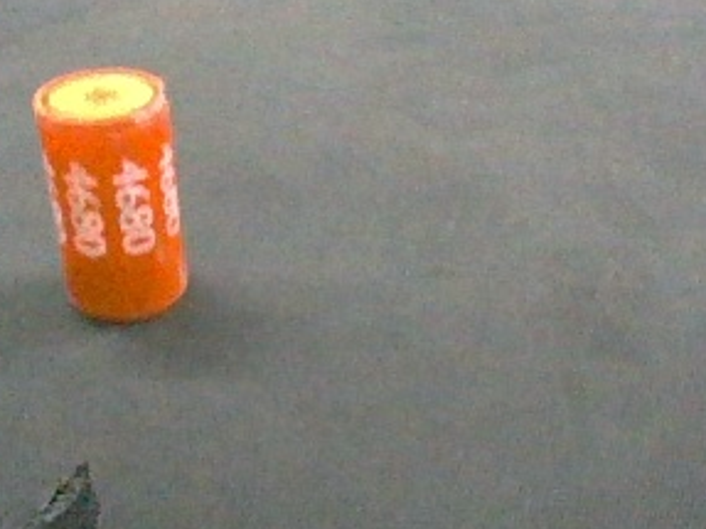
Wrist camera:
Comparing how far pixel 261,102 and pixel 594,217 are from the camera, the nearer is pixel 594,217.
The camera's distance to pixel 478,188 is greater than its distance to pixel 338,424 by 6 inches.
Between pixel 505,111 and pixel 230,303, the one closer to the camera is pixel 230,303.
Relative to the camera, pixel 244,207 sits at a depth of 18 inches.
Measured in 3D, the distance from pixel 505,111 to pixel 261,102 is 6 inches.
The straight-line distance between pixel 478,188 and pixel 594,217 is 2 inches.
